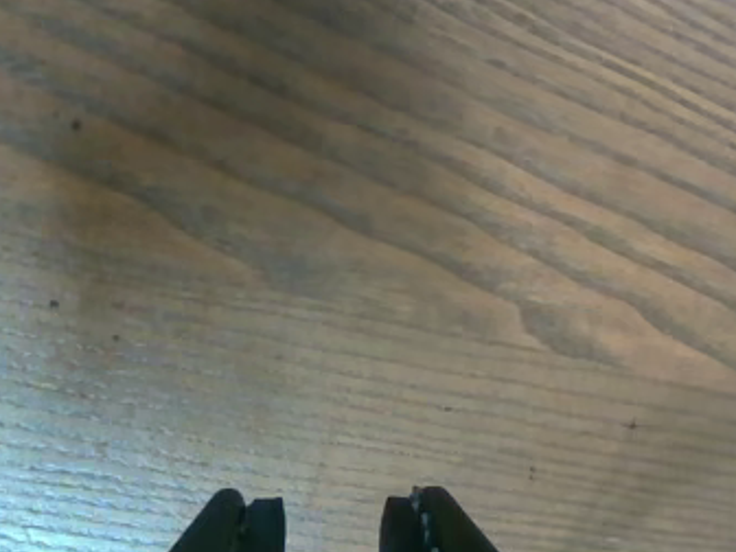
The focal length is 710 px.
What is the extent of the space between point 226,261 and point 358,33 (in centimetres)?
7.1

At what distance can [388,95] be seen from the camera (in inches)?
7.66

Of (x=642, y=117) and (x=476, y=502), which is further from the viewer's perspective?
(x=642, y=117)

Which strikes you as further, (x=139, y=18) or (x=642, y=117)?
(x=642, y=117)

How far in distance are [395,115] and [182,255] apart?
6.9cm

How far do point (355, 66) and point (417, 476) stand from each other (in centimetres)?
11.4

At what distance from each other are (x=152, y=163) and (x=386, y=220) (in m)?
0.064

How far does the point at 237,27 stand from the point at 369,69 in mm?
37

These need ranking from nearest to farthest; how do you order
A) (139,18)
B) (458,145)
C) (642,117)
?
(139,18) → (458,145) → (642,117)

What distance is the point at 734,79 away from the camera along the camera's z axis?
9.54 inches

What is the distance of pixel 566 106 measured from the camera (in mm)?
217

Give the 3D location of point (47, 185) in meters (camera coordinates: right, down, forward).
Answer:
(-0.075, -0.021, 0.162)

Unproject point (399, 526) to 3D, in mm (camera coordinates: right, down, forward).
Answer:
(4, 32, 91)

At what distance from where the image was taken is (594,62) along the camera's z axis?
8.68 inches

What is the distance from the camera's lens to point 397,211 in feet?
0.643

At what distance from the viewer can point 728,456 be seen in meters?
0.244

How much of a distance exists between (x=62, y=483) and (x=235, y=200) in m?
0.080

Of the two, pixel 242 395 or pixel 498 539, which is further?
pixel 498 539

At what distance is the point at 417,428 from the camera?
0.655ft

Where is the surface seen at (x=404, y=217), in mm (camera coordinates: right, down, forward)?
(9, -16, 197)

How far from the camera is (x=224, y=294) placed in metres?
0.178

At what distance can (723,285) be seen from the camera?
242mm

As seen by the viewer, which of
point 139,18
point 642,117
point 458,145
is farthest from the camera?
point 642,117
